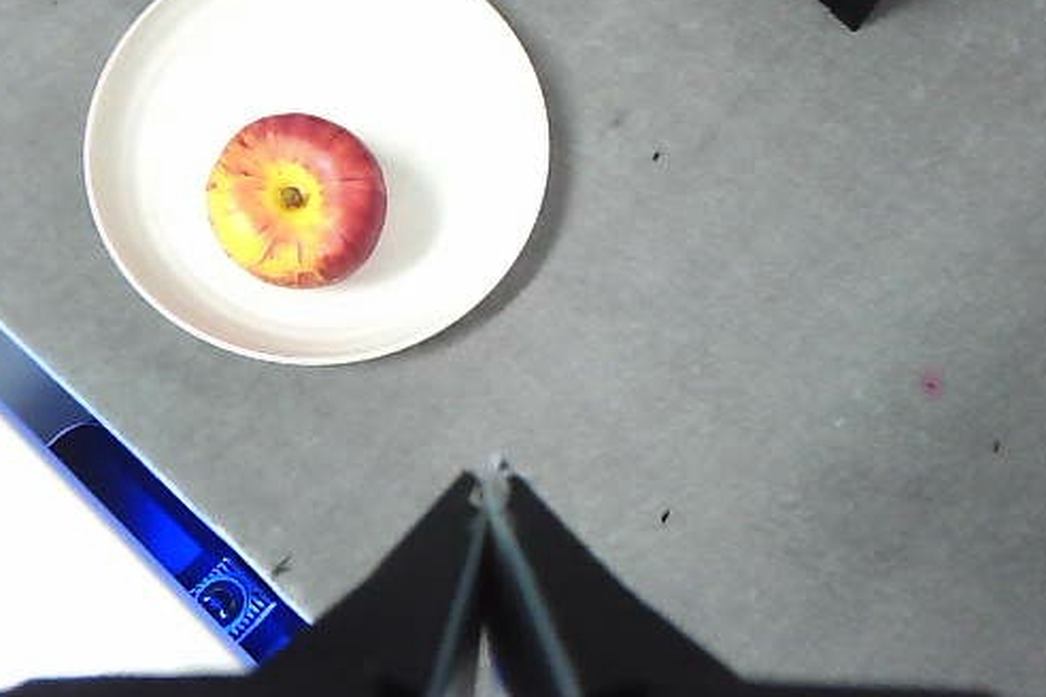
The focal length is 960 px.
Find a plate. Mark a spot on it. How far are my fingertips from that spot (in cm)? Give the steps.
Where the fingertips would meet: pixel (498, 492), depth ≈ 13.4 cm
Plate: pixel (443, 56), depth ≈ 44.6 cm
Ahead = object depth - fingertip depth = 44.6 - 13.4 = 31.2 cm
Right of the fingertips ≈ -2.6 cm
Down from the fingertips ≈ -14.3 cm
Total distance = √(ahead² + right² + down²) = √(31.2² + (-2.6)² + (-14.3)²) = 34.4 cm
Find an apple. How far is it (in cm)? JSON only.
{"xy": [296, 196], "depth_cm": 37.4}
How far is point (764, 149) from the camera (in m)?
0.45
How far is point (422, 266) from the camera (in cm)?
42.4
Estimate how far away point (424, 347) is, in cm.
42.3
